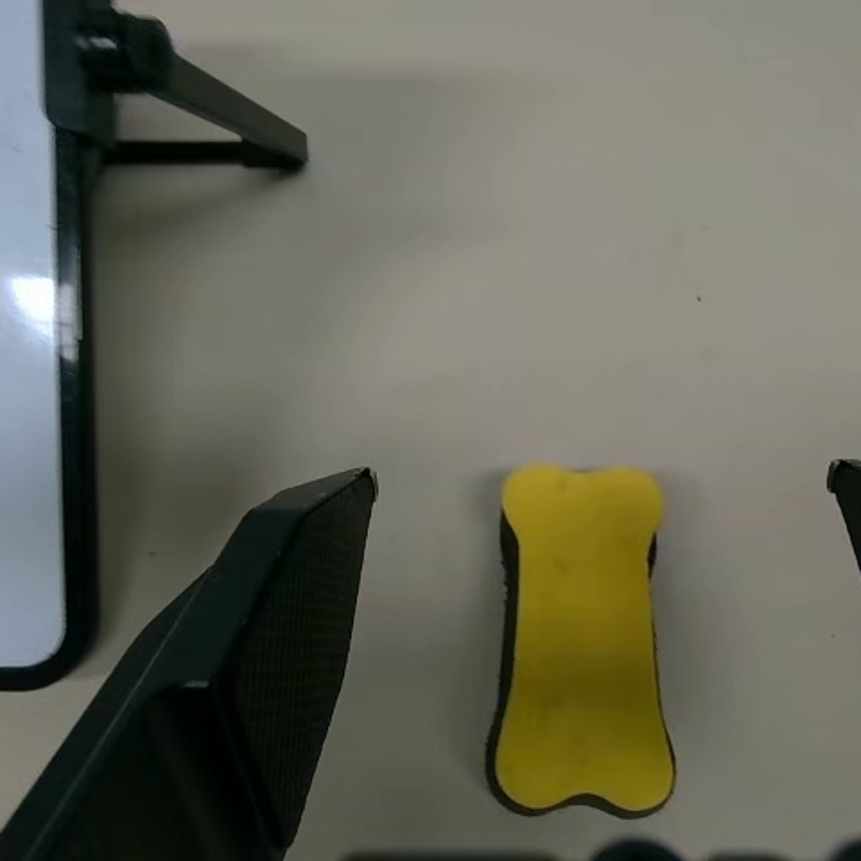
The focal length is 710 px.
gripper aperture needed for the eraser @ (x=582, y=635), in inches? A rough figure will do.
1 inch

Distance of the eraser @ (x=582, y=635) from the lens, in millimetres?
139 millimetres

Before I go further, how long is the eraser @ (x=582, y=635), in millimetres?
64 millimetres

